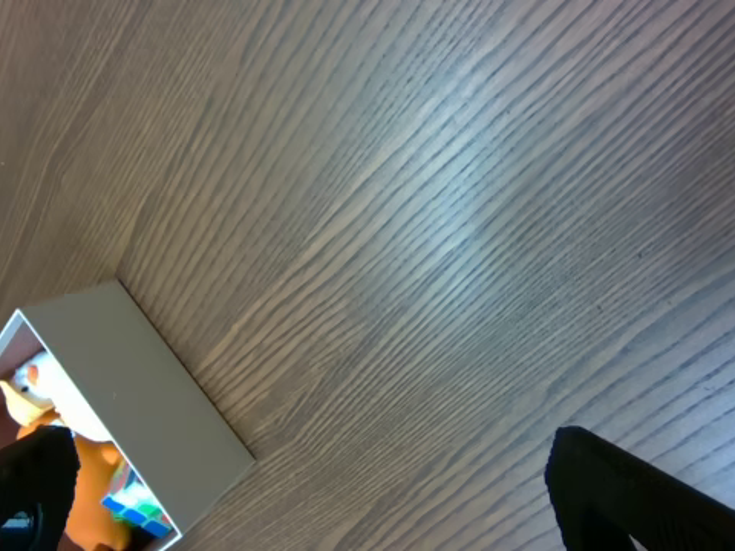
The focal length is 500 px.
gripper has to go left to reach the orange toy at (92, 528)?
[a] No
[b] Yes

[b] Yes

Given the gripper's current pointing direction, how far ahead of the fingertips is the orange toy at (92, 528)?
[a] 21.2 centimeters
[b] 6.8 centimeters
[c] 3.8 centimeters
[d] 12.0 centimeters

[a] 21.2 centimeters

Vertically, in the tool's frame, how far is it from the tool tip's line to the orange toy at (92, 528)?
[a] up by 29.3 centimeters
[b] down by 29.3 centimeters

[b] down by 29.3 centimeters

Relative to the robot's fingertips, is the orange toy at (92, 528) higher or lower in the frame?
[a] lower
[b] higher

[a] lower

